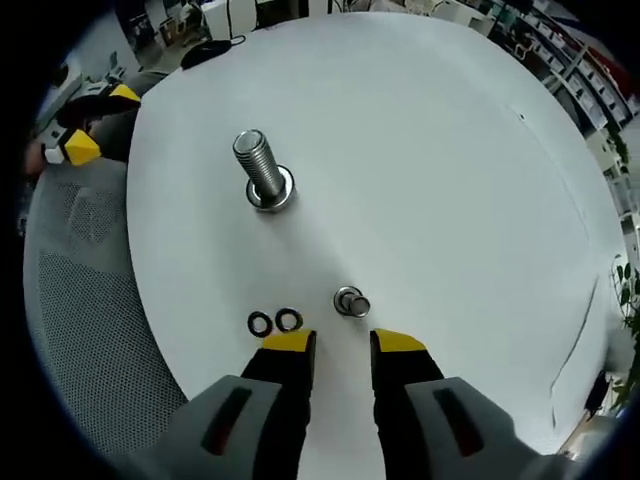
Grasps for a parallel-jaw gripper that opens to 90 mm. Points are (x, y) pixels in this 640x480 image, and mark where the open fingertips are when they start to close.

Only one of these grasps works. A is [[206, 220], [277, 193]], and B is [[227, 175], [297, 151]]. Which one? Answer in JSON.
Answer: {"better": "B", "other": "slips"}

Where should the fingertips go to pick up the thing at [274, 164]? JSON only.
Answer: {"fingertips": [[235, 188], [291, 156]]}

